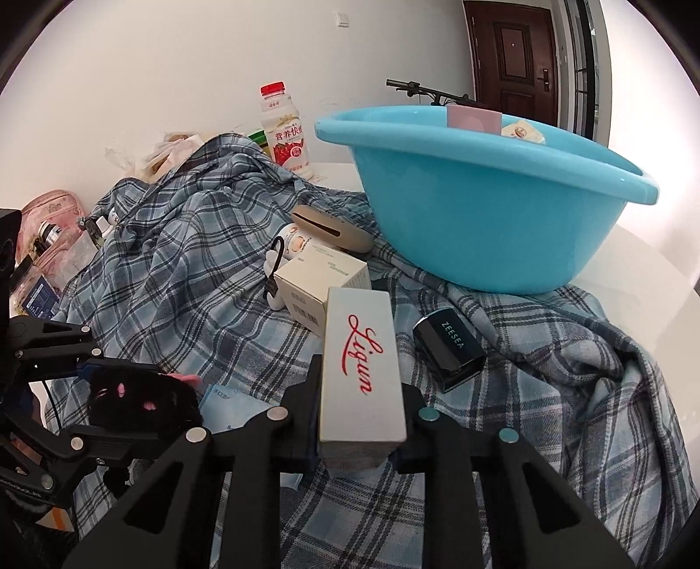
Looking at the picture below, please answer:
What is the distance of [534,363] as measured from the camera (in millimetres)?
122

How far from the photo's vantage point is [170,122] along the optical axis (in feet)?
1.667

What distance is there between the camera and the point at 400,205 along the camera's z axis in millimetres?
164

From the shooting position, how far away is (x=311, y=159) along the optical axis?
3.387 ft

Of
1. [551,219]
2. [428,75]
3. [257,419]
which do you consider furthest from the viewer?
[428,75]

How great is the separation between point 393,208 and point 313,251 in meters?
0.063

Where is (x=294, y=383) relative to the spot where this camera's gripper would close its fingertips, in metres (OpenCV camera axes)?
(-0.038, 0.024, 0.044)

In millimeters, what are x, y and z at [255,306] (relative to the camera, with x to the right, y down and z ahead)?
(-84, 12, 232)

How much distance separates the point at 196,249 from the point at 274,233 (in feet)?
0.307

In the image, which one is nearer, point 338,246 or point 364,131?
point 364,131

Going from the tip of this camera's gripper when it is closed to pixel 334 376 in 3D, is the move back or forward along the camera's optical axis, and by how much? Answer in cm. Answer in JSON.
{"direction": "back", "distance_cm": 5.8}

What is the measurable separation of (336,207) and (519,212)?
0.761ft

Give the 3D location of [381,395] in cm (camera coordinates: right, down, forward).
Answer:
(0.9, 2.7, 6.8)

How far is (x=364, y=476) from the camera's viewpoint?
12.2 centimetres

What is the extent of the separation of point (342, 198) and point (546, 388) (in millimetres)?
313

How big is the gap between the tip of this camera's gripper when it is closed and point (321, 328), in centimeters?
5.5

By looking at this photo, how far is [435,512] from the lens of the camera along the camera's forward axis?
0.042m

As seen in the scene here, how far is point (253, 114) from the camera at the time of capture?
2.373 feet

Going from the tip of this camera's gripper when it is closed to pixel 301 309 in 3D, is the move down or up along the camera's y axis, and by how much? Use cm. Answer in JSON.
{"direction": "up", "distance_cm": 2.6}

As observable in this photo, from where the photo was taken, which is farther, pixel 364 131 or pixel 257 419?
pixel 364 131

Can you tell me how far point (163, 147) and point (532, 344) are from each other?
793 mm

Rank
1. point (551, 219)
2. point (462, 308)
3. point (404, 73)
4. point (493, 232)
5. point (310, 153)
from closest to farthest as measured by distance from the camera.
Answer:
1. point (551, 219)
2. point (493, 232)
3. point (462, 308)
4. point (310, 153)
5. point (404, 73)

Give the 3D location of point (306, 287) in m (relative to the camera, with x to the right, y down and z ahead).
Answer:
(-0.026, -0.004, 0.164)

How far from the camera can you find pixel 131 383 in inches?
3.50

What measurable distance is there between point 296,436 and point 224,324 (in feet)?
0.569

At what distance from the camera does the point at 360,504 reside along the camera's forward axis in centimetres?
11.1

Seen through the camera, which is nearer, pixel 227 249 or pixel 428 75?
pixel 227 249
